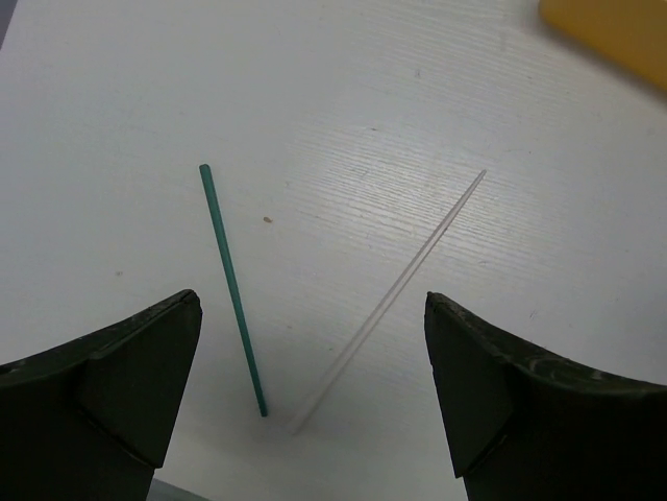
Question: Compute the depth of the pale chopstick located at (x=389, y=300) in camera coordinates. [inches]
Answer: 11.5 in

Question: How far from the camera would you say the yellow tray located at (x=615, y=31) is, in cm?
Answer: 26.4 cm

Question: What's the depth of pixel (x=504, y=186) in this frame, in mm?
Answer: 289 mm

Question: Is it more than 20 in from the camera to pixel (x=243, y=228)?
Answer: no

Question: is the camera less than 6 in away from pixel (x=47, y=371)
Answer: yes

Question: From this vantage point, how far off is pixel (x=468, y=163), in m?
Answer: 0.292 m

